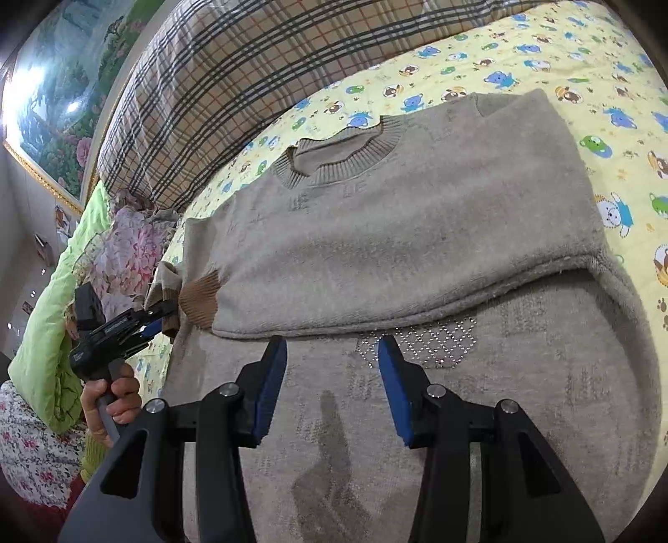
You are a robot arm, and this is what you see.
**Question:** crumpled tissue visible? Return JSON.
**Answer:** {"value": false}

